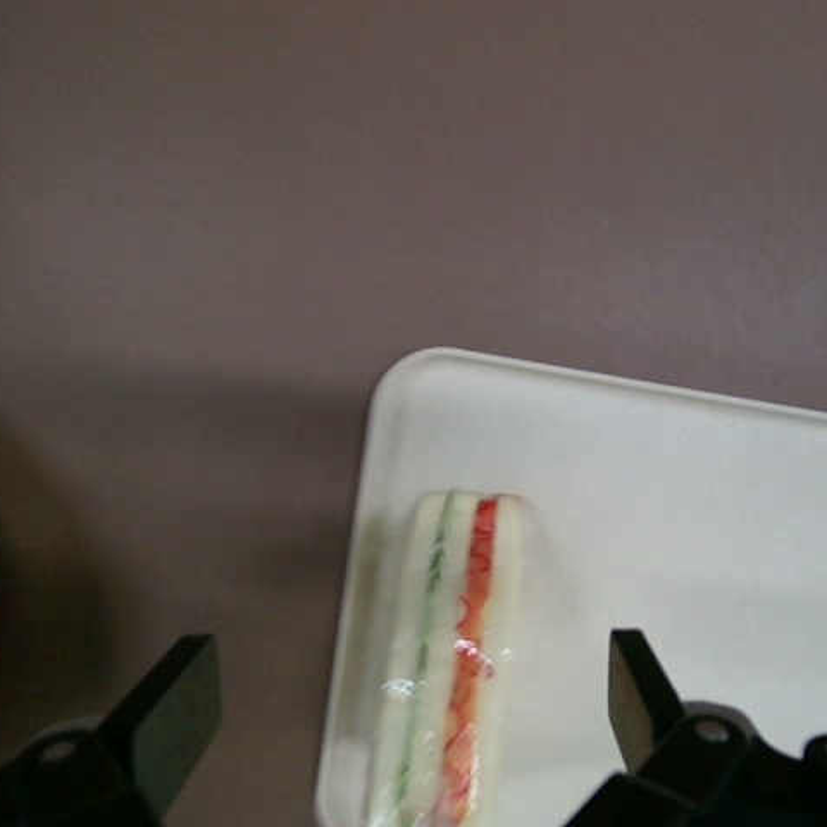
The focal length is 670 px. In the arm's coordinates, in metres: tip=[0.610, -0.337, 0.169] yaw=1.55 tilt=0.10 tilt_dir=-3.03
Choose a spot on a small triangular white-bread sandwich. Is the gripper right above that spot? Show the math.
Small triangular white-bread sandwich: at (435, 753)
Where the gripper would land: (479, 512)
Offset right in the image ≈ -0.016 m
Offset up in the image ≈ -0.084 m
Image right, in the arm's axes = (cos(yaw), sin(yaw)) = (cos(1.55), sin(1.55)) = (0.021, 1.000)
Image up, in the arm's axes = (-sin(yaw), cos(yaw)) = (-1.000, 0.021)
Move = offset right × image right + offset up × image up = -0.016 × (0.021, 1.000) + (-0.084) × (-1.000, 0.021) = (0.084, -0.018) m
Target = tip + move = (0.610, -0.337) + (0.084, -0.018) = (0.694, -0.355) m
Length of the move = √(0.084² + (-0.018)²) = 0.086 m
Lined up (within 0.02 m)? 0.086 ≥ 0.02, so no
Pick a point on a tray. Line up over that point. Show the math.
Tray: at (826, 572)
Where the gripper would land: (479, 512)
Offset right in the image ≈ 0.173 m
Offset up in the image ≈ -0.036 m
Image right, in the arm's axes = (cos(yaw), sin(yaw)) = (cos(1.55), sin(1.55)) = (0.021, 1.000)
Image up, in the arm's axes = (-sin(yaw), cos(yaw)) = (-1.000, 0.021)
Move = offset right × image right + offset up × image up = 0.173 × (0.021, 1.000) + (-0.036) × (-1.000, 0.021) = (0.040, 0.172) m
Target = tip + move = (0.610, -0.337) + (0.040, 0.172) = (0.650, -0.165) m
Length of the move = √(0.040² + 0.172²) = 0.177 m
Lined up before the move (within 0.02 m)? 0.177 ≥ 0.02, so no
